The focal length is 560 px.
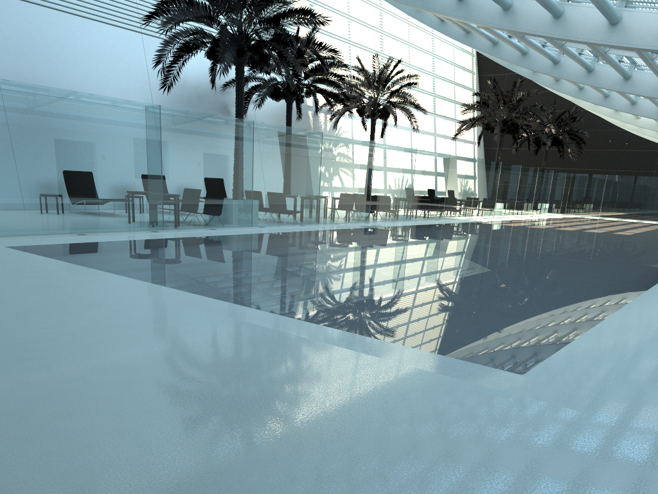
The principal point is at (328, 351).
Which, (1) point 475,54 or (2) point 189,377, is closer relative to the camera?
(2) point 189,377

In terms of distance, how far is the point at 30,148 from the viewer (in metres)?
10.2

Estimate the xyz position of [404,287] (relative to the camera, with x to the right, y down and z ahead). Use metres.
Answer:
(1.04, -0.87, 7.72)

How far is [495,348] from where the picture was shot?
5.01 m

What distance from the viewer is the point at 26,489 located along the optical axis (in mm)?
2355

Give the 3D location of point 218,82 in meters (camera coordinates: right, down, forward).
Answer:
(-4.24, -10.33, 21.56)

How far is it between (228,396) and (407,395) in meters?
1.15

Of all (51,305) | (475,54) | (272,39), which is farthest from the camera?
(475,54)

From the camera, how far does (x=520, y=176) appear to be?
29.8m

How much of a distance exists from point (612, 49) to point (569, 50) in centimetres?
124

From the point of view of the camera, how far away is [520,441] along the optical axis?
308cm

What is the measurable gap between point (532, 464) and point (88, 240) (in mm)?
9952

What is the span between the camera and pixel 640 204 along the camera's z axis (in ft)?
115

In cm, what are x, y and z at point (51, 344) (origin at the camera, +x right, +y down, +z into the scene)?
(-211, -5, 426)

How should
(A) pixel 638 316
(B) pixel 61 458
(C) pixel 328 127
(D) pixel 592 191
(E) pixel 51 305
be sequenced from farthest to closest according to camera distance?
1. (D) pixel 592 191
2. (C) pixel 328 127
3. (A) pixel 638 316
4. (E) pixel 51 305
5. (B) pixel 61 458

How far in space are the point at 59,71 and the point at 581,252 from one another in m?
15.7

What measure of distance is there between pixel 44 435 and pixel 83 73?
18132 millimetres

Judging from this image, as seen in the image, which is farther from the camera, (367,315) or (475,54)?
(475,54)

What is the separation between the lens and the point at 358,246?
40.8ft

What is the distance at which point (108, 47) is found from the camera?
707 inches

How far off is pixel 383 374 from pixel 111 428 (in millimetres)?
1896

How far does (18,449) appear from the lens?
2672 mm

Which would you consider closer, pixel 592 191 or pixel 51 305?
pixel 51 305
